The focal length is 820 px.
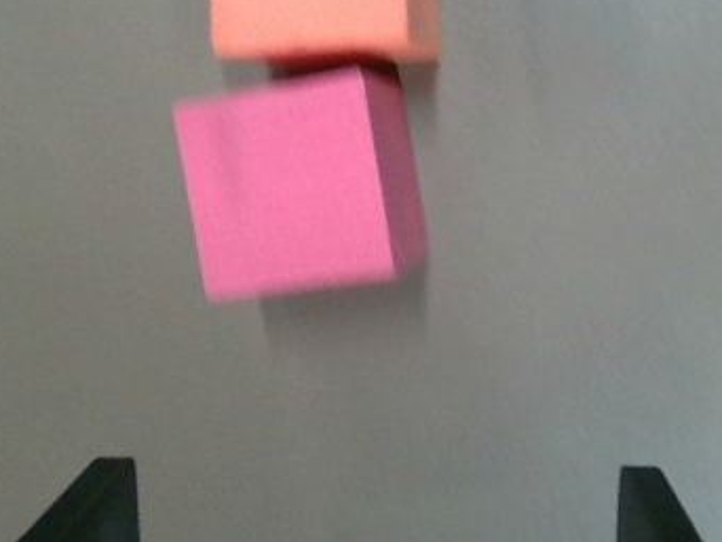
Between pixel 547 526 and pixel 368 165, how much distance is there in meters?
0.157

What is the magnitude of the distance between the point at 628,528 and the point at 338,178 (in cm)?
13.2

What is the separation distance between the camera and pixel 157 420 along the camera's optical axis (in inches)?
13.30

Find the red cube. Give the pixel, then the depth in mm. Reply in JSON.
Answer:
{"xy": [298, 184], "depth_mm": 244}

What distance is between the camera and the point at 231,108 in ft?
0.806

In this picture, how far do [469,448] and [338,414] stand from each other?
51 millimetres

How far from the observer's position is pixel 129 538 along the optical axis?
15.6 cm

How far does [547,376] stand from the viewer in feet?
0.967

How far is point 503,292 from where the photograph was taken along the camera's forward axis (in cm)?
29.3

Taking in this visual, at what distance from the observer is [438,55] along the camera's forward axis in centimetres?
27.9

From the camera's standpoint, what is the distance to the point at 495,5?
10.85 inches

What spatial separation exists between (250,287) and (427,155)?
8.3cm

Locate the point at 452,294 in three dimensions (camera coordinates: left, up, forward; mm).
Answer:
(-34, -8, 298)

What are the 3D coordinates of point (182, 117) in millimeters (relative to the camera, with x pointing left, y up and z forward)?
(54, 47, 250)

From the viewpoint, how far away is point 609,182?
0.908 feet

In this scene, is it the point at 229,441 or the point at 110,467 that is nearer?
the point at 110,467

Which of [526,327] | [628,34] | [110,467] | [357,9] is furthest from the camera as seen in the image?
[526,327]

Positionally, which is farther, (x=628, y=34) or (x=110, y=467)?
(x=628, y=34)
